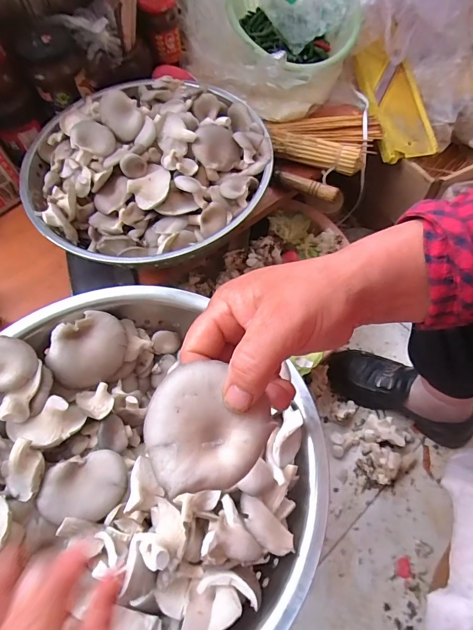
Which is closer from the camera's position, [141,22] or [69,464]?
[69,464]

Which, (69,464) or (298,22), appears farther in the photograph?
(298,22)

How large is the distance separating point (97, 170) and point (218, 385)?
39.6 centimetres

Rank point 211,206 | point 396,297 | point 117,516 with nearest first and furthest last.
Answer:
point 396,297 → point 117,516 → point 211,206

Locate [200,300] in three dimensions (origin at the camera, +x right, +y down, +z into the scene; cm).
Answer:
(-4.1, -1.7, 42.4)

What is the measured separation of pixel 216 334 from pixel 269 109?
0.54 meters

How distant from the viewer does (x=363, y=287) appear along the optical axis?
0.740ft

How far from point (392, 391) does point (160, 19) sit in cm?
71.7

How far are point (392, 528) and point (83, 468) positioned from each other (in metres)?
0.50

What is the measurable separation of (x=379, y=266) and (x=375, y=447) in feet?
1.62

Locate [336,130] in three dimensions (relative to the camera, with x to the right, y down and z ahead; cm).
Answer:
(17.2, -31.7, 64.6)

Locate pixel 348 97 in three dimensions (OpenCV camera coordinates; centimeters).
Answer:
(20.1, -39.1, 67.5)

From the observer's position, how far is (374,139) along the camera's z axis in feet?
2.09

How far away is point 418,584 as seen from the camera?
21.98 inches

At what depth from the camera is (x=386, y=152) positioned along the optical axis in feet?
2.16

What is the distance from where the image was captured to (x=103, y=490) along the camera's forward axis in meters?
0.35

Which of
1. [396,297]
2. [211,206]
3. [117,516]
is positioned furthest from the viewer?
[211,206]

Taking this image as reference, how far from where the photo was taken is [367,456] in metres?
0.65

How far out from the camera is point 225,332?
237 millimetres

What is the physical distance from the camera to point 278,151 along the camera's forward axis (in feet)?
1.95

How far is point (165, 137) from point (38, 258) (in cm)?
26.0

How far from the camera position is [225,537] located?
31.0cm

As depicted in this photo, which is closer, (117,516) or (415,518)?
(117,516)
